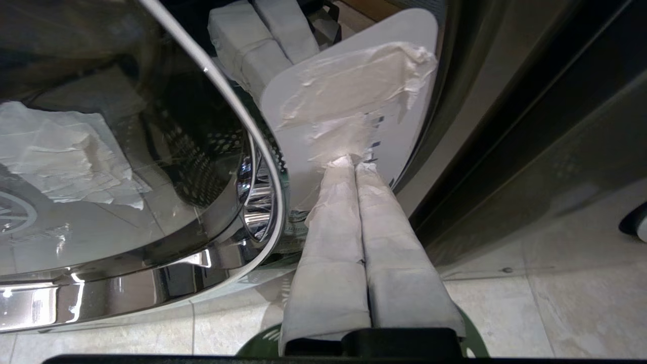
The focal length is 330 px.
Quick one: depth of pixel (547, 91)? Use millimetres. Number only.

178

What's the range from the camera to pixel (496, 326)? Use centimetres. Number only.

63.1

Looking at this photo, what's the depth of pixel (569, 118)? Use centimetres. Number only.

18.3

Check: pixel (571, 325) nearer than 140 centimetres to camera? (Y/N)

Y

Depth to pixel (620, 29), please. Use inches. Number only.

5.4

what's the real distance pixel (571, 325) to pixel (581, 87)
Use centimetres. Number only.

67.2

